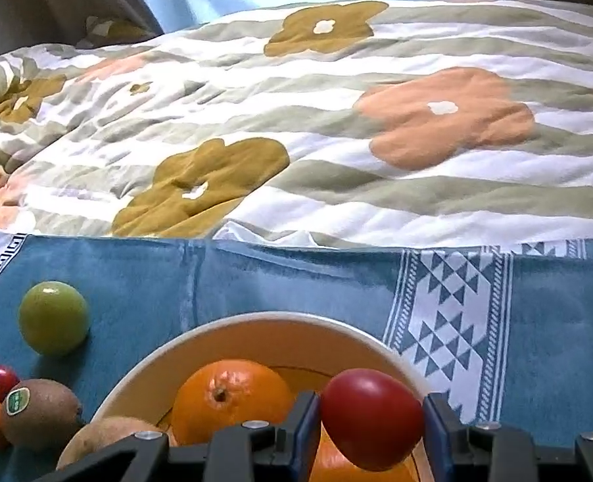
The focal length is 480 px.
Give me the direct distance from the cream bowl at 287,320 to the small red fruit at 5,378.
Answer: They're about 9.0 inches apart.
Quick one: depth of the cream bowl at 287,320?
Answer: About 10.3 inches from the camera.
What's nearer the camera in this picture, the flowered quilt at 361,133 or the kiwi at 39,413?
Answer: The closer one is the kiwi.
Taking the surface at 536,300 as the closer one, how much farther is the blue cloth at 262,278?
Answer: Roughly 3.1 inches.
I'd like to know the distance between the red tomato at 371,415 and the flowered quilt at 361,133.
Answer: That's roughly 26.6 inches.
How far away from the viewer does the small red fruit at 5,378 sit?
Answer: Around 12.3 inches.
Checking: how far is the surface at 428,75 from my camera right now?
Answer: Approximately 32.5 inches.
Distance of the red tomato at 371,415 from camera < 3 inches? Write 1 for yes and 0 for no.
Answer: 0
